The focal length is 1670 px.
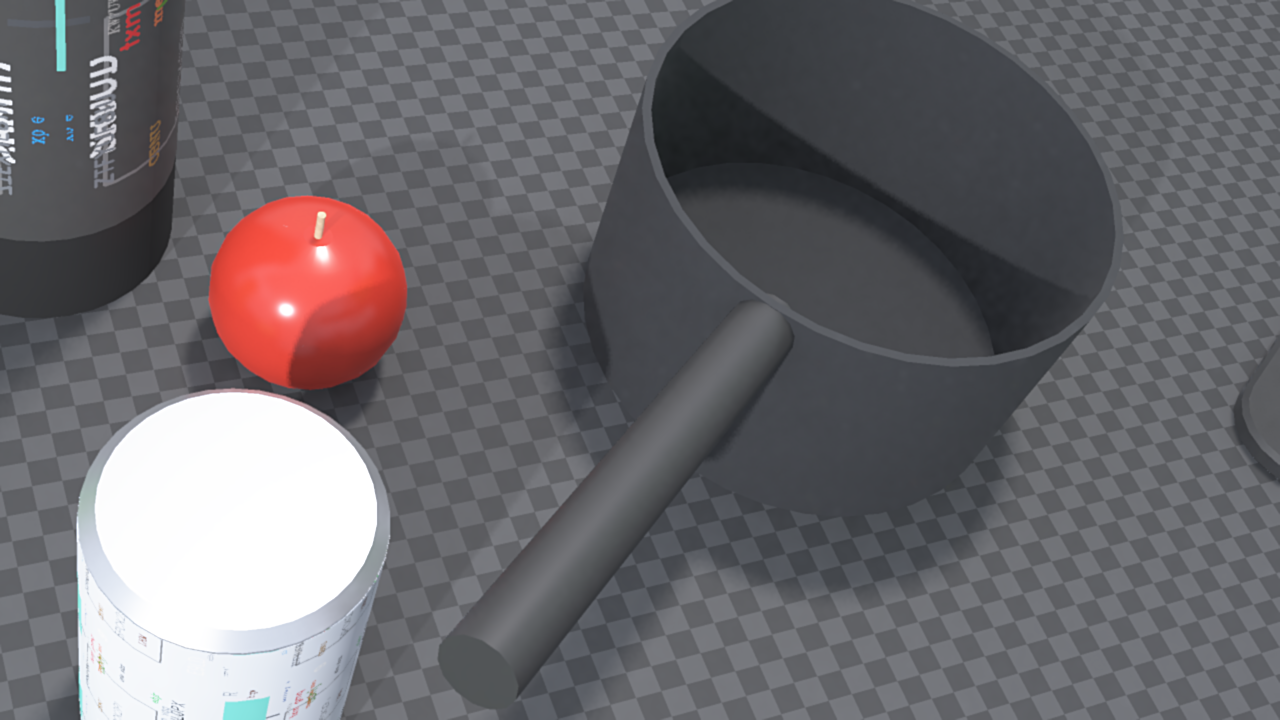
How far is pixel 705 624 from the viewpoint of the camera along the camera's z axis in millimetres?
545

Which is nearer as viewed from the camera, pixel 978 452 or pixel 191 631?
pixel 191 631

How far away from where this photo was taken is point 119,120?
0.492 m

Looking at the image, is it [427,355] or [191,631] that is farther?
[427,355]

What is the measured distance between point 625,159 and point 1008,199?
0.528 ft

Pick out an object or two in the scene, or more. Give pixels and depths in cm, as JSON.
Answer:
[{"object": "can", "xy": [226, 562], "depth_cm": 39.3}]

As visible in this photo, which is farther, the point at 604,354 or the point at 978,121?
the point at 978,121

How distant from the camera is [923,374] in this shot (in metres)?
0.512

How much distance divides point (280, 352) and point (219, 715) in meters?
0.143

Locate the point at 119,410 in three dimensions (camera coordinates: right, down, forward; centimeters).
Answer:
(-16.7, 1.6, 53.6)

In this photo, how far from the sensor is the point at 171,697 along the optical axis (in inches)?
15.95

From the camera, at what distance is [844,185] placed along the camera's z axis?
67.7cm

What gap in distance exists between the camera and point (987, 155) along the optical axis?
0.632 meters

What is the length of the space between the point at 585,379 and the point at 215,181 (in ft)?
0.497

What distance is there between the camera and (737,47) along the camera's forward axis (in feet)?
2.002

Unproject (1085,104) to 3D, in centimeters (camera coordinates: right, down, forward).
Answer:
(20.1, -11.5, 75.5)

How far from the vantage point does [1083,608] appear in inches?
23.17

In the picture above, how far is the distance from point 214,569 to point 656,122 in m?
0.275
